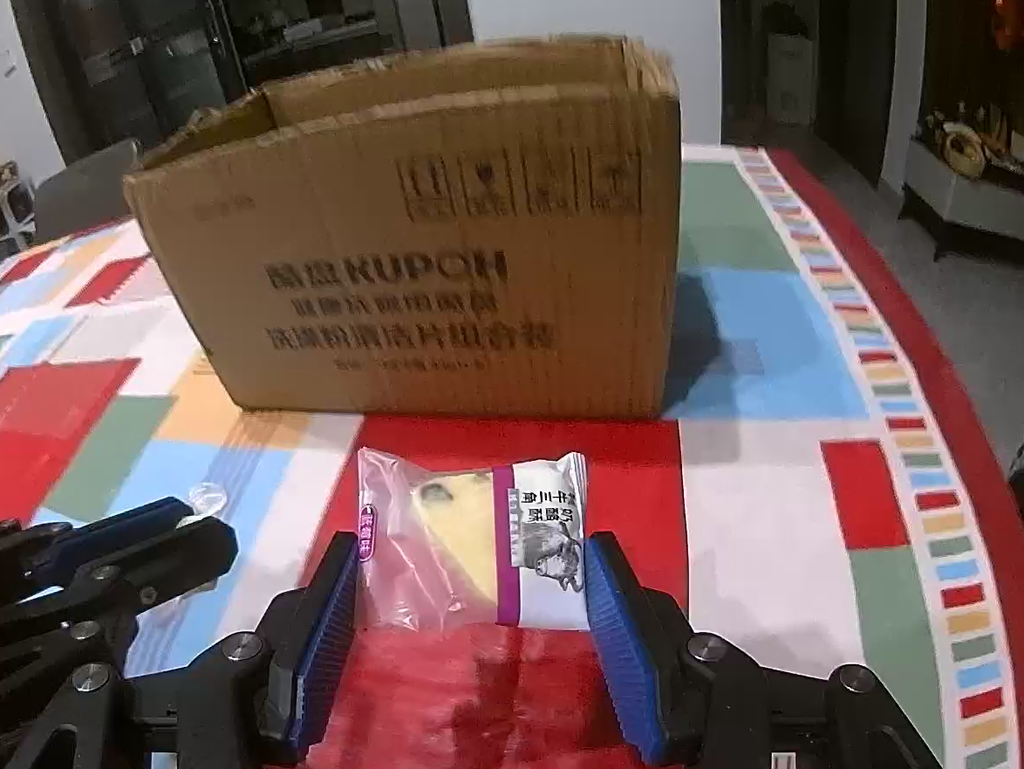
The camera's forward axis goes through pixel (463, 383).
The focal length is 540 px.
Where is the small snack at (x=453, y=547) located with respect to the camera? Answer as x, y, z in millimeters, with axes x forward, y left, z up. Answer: [113, 4, -32]
